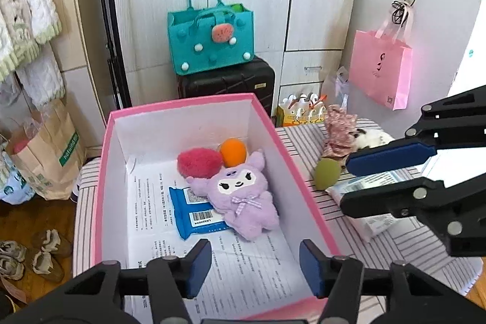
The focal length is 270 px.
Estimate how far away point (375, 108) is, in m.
1.128
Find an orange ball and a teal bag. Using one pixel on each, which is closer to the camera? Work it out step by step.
Orange ball: at (233, 151), depth: about 40.5 cm
Teal bag: at (211, 34), depth: about 80.6 cm
Compare the depths: 40.5 < 80.6
Answer: orange ball
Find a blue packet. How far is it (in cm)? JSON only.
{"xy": [194, 212], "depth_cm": 34.1}
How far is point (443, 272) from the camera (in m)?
0.317
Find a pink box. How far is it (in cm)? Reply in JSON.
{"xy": [103, 190], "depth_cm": 25.4}
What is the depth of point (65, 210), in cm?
106.0
